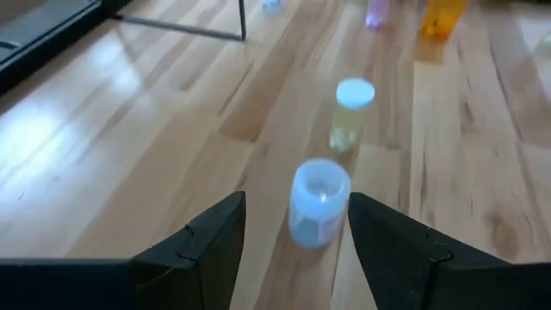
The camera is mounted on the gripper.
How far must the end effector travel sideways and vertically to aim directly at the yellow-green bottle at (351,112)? Right: 1.7 inches, then up: 0.7 inches.
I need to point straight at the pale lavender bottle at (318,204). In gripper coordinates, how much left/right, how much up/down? Right: 0.5 inches, then down: 0.8 inches.
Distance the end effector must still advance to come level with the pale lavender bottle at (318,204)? 1.5 inches.
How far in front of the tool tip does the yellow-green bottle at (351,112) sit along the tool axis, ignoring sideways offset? 4.2 inches.
